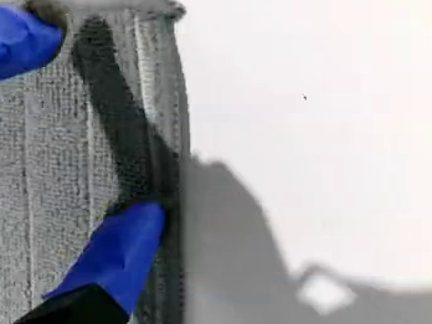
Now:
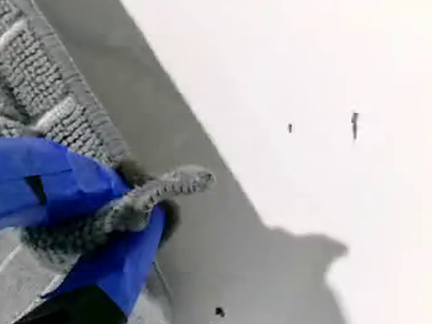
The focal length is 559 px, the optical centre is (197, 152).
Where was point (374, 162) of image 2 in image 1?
out of view
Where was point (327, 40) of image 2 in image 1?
out of view
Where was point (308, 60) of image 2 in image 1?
out of view
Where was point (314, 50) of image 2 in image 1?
out of view
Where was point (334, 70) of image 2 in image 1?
out of view
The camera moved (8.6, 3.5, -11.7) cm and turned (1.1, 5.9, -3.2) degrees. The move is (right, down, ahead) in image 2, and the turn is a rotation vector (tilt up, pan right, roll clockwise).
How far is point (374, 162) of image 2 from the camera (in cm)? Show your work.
Same point in image 1: out of view, so can't triangulate
Depth ~ 17.6 cm
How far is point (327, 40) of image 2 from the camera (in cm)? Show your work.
Same point in image 1: out of view, so can't triangulate
Depth ~ 17.7 cm
